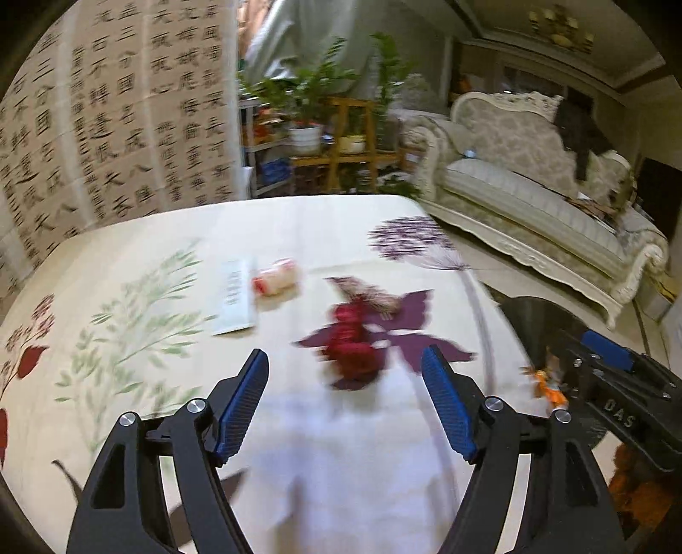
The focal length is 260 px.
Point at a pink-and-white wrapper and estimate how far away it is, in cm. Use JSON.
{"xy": [275, 279], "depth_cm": 22.4}
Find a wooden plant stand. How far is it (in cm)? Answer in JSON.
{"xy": [341, 140], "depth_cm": 107.5}
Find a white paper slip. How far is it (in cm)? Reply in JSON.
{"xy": [233, 298], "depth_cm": 21.7}
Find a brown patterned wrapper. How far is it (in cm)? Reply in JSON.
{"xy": [375, 296], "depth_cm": 22.4}
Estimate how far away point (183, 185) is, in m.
0.78
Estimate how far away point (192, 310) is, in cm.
21.5
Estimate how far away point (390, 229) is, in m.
0.33
